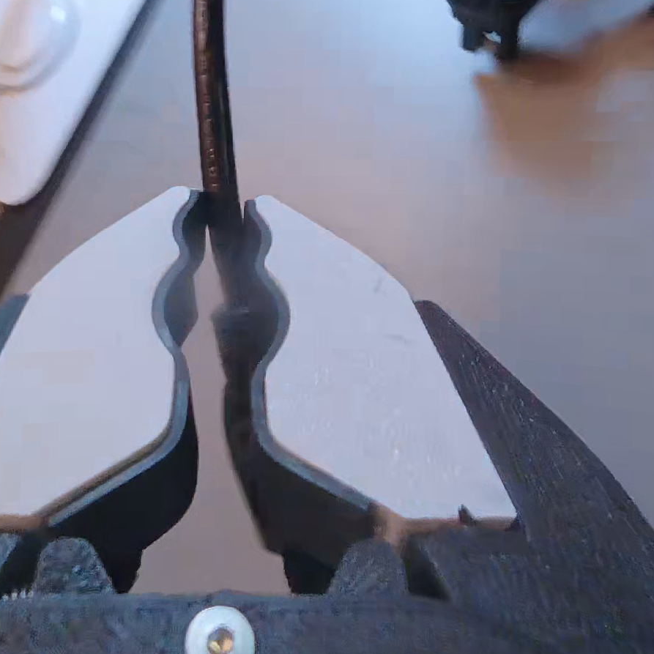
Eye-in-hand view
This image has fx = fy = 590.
- Given 60 centimeters, is the surface at (x=401, y=39) nearer the camera than that?
- Yep.
- What is the distance between the camera and the surface at (x=594, y=235), in cm? Round it.
- 23 centimeters.
- From where this photo was taken, how far away is the surface at (x=587, y=165), in cm? Round it.
- 24 centimeters.
- whats closer to the camera the surface at (x=617, y=132) or the surface at (x=48, y=140)
- The surface at (x=617, y=132).
- The surface at (x=370, y=148) — depth, in cm? Round it.
- 27 centimeters.
- depth from camera for the surface at (x=534, y=258)
Use cm. Round it.
- 24 centimeters.
